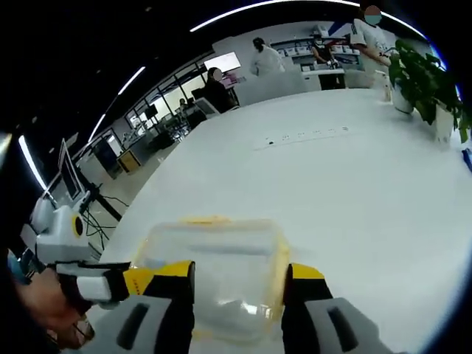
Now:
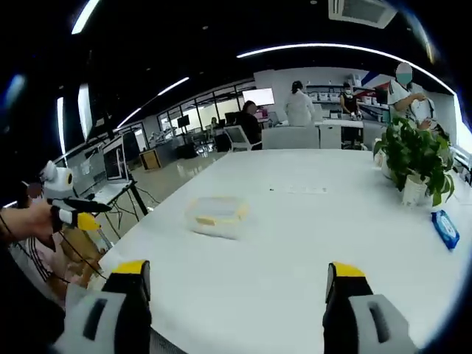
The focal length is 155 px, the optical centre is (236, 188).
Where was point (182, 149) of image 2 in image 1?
[157, 140]
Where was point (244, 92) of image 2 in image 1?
[206, 62]
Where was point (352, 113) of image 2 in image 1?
[329, 61]
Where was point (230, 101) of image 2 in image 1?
[194, 79]
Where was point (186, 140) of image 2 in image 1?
[159, 130]
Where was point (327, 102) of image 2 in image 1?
[296, 56]
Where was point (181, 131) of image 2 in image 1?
[152, 123]
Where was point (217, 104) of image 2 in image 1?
[182, 85]
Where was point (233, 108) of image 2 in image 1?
[199, 84]
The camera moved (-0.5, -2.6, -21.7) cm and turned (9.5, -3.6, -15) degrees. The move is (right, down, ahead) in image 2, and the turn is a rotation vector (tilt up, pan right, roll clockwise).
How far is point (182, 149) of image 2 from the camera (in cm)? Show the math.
In image 1: (157, 140)
Lens distortion: too large to triangulate
Estimated depth: about 493.4 cm
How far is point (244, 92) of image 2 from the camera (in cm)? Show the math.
In image 1: (206, 62)
Lens distortion: too large to triangulate
Estimated depth: about 254.1 cm
